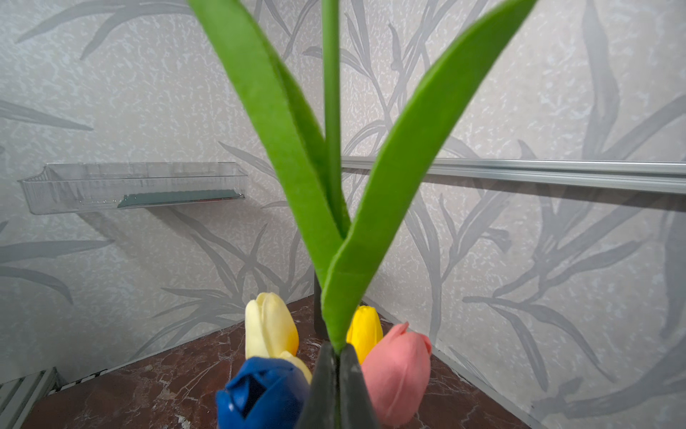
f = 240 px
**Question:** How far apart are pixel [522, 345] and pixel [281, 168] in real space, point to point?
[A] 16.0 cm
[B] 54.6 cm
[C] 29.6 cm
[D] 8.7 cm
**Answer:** B

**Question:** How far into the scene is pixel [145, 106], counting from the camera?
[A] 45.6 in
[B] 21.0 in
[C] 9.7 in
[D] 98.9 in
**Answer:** B

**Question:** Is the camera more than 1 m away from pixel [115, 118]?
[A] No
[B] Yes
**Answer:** A

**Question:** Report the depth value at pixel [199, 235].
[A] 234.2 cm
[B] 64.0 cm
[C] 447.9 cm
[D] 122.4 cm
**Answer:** B

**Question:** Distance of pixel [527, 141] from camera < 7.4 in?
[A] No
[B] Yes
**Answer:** A

